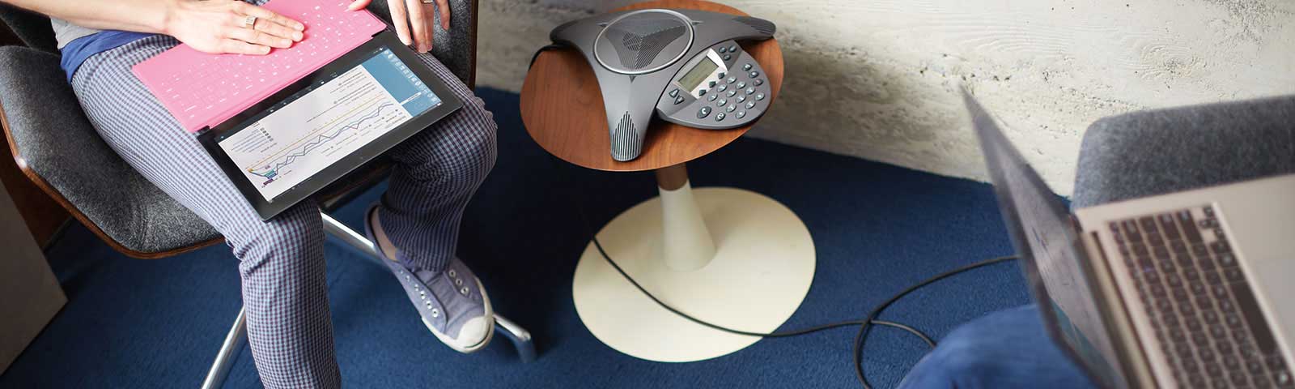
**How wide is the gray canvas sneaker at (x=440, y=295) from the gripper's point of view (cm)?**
Around 9.8 cm, I'd say.

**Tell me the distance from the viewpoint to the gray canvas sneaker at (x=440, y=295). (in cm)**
177.5 cm, roughly.

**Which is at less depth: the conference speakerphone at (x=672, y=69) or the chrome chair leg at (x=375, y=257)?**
The conference speakerphone, I think.

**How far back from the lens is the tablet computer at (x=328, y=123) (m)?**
I'd say 1.432 m.

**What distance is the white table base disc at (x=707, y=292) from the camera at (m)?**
Looks like 1.844 m.

